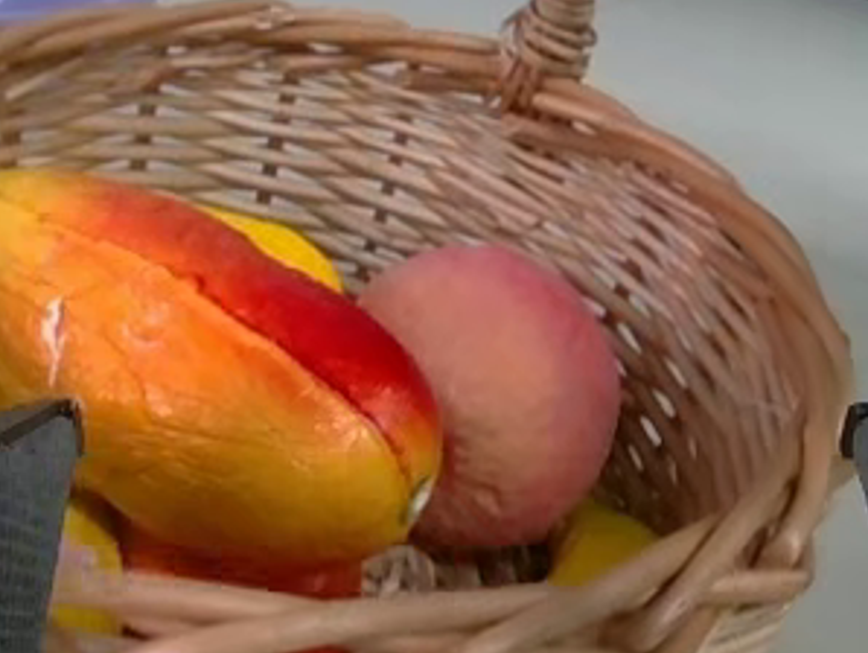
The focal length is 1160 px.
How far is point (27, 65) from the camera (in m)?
0.246
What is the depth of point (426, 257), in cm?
25.1
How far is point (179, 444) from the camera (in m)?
0.179
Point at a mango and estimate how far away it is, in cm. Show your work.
Position in the image: (260, 424)
Opposite edges: (99, 498), (253, 243)
Span in the image = √((253 - 99)² + (498 - 243)²) = 298 px
Real span ≈ 4.7 cm
Depth = focal length × real span / span in the image = 1160 × 4.7 / 298 = 18.3 cm
